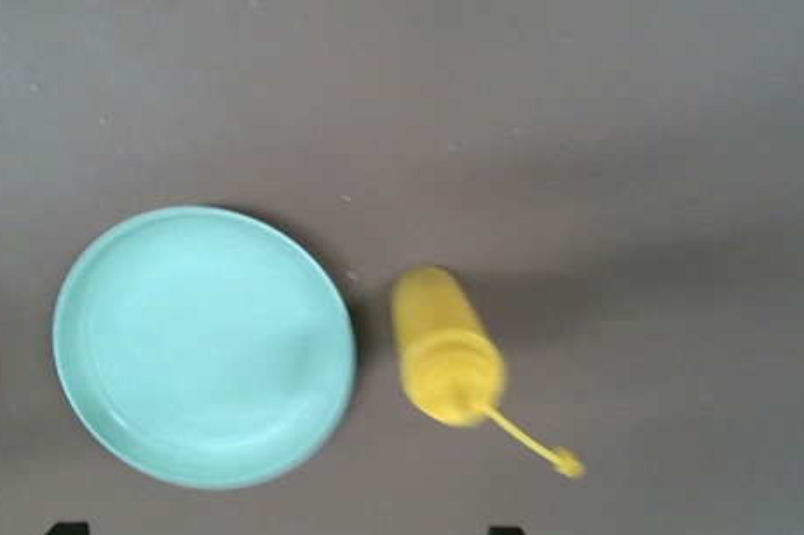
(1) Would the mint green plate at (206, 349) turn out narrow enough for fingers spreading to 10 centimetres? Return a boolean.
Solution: False
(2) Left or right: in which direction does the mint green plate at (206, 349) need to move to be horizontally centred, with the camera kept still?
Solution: Right.
